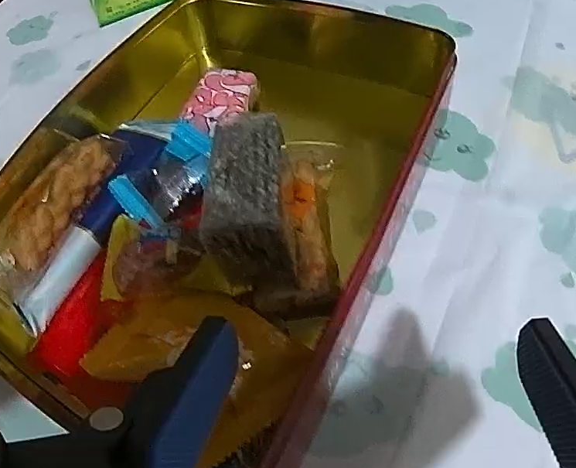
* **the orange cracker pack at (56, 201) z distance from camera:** 19.7 centimeters
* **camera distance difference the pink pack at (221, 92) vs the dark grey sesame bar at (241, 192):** 8.3 centimeters
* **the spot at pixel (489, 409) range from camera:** 16.6 centimeters
